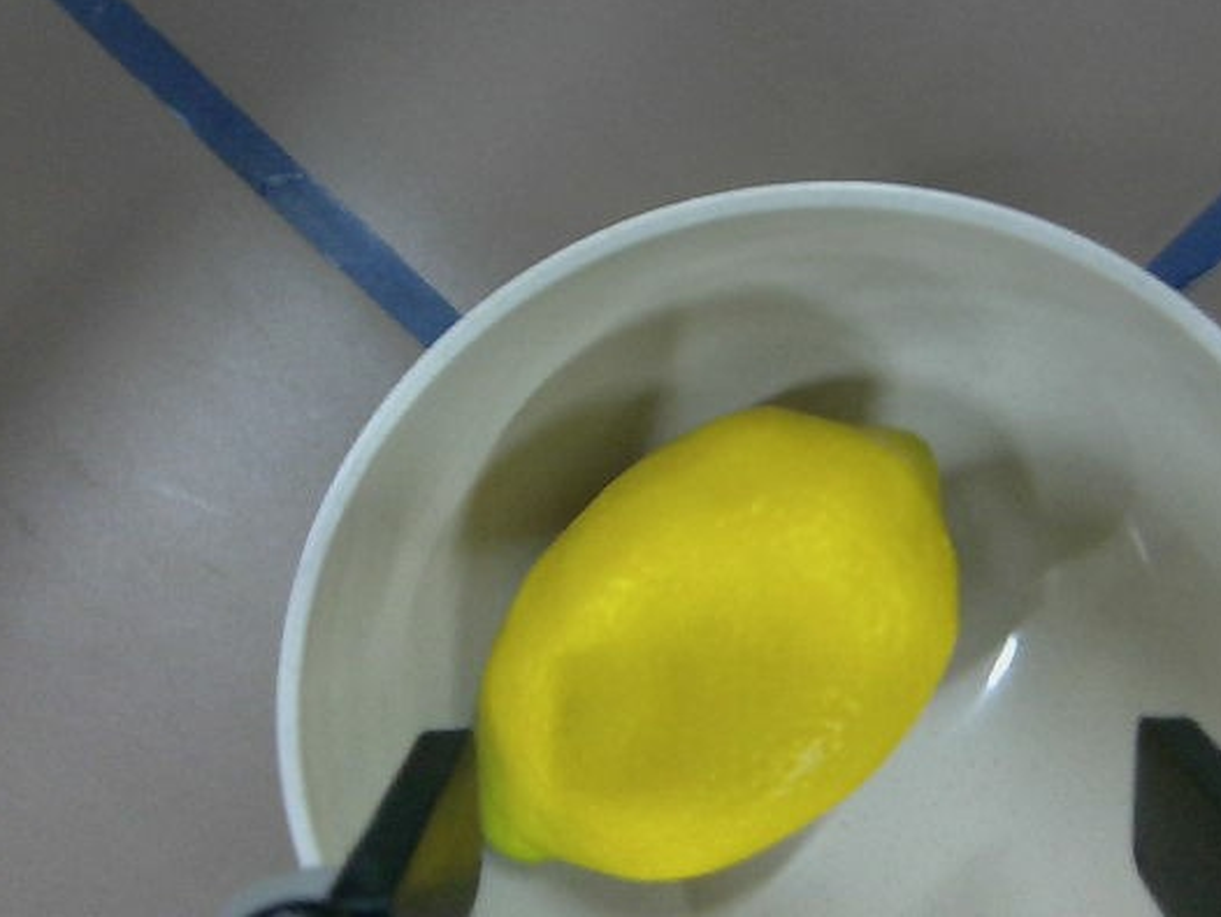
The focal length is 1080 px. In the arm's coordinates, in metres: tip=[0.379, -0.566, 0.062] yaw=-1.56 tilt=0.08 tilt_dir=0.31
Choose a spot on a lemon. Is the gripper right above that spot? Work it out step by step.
Lemon: at (720, 648)
Spot straight below the gripper: (797, 733)
Gap right in the picture ≈ -0.012 m
Gap up in the picture ≈ 0.014 m
Picture right, in the arm's axes = (cos(yaw), sin(yaw)) = (cos(-1.56), sin(-1.56)) = (0.011, -1.000)
Picture up, in the arm's axes = (-sin(yaw), cos(yaw)) = (1.000, 0.011)
Move = gap right × picture right + gap up × picture up = -0.012 × (0.011, -1.000) + 0.014 × (1.000, 0.011) = (0.014, 0.012) m
Target = tip + move = (0.379, -0.566) + (0.014, 0.012) = (0.393, -0.554) m
Length of the move = √(0.014² + 0.012²) = 0.018 m
Lined up (within 0.02 m)? 0.018 < 0.02, so yes
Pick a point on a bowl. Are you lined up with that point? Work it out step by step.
Bowl: at (1087, 395)
Spot straight below the gripper: (797, 733)
Gap right in the picture ≈ 0.051 m
Gap up in the picture ≈ 0.049 m
Picture right, in the arm's axes = (cos(yaw), sin(yaw)) = (cos(-1.56), sin(-1.56)) = (0.011, -1.000)
Picture up, in the arm's axes = (-sin(yaw), cos(yaw)) = (1.000, 0.011)
Move = gap right × picture right + gap up × picture up = 0.051 × (0.011, -1.000) + 0.049 × (1.000, 0.011) = (0.050, -0.050) m
Target = tip + move = (0.379, -0.566) + (0.050, -0.050) = (0.429, -0.616) m
Length of the move = √(0.050² + (-0.050)²) = 0.071 m
Lined up (within 0.02 m)? 0.071 ≥ 0.02, so no
